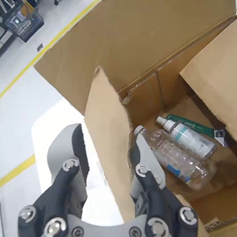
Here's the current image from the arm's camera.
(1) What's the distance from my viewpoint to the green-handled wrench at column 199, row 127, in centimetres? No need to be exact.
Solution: 30
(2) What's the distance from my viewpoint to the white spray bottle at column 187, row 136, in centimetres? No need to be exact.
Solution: 27
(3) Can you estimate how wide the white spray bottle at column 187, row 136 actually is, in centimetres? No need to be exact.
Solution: 4
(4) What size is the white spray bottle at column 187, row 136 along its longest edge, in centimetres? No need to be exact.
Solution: 13
